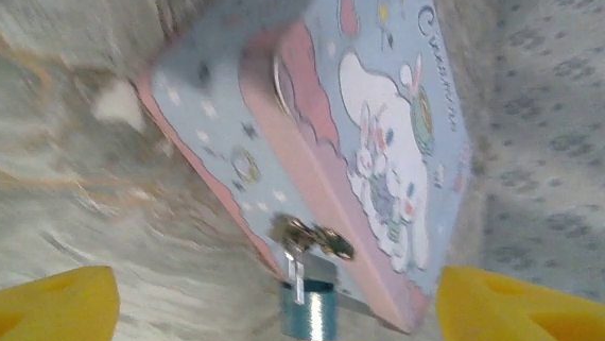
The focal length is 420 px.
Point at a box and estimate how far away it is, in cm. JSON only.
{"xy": [306, 98], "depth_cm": 13.0}
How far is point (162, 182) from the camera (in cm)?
17.9
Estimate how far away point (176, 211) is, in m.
0.185
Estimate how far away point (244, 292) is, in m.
0.220
